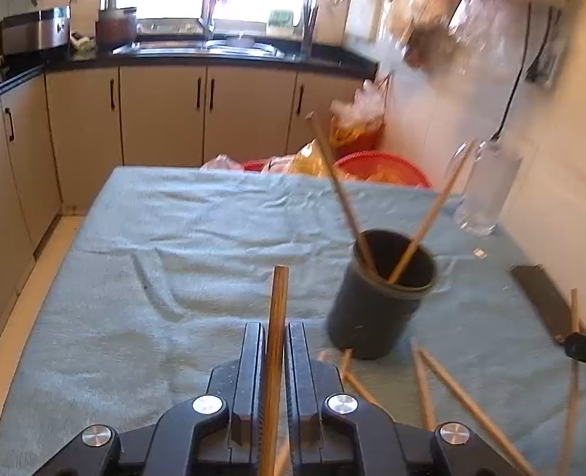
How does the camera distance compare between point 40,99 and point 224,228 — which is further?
point 40,99

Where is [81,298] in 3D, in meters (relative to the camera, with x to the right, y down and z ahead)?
(-0.215, 0.062, 0.318)

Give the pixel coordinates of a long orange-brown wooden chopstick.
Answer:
[272,377]

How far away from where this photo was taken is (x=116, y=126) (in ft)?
4.413

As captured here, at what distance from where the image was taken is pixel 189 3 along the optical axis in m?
1.599

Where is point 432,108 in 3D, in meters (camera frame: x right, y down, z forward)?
(0.434, -0.397, 1.005)

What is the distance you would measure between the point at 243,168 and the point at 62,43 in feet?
3.564

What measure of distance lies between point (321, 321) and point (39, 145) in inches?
57.16

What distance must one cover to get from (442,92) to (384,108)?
39.5 centimetres

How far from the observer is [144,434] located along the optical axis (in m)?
0.064

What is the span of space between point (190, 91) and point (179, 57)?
5.97 inches

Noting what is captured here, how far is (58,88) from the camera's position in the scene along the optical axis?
117.7cm

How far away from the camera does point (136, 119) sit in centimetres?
134.3

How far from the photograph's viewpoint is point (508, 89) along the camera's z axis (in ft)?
2.236

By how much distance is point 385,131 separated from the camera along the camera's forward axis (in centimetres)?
132.3

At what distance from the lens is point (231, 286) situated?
376 millimetres

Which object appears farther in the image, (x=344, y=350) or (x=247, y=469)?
(x=344, y=350)

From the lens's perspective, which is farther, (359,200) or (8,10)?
(8,10)
